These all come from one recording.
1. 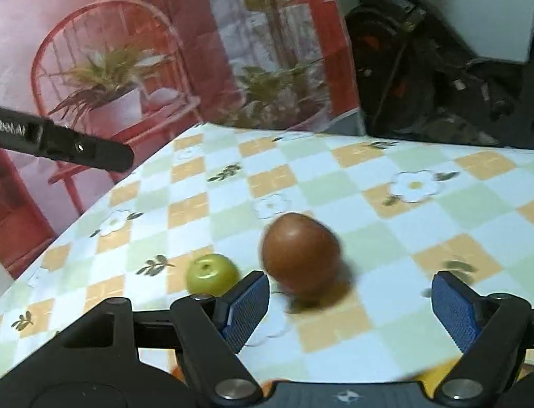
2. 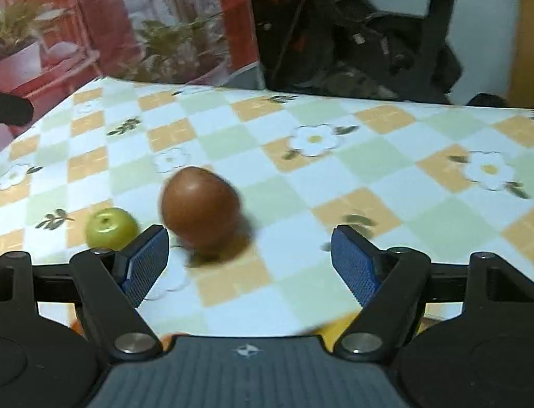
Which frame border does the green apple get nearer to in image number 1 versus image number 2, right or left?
right
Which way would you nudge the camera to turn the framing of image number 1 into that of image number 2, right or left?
right
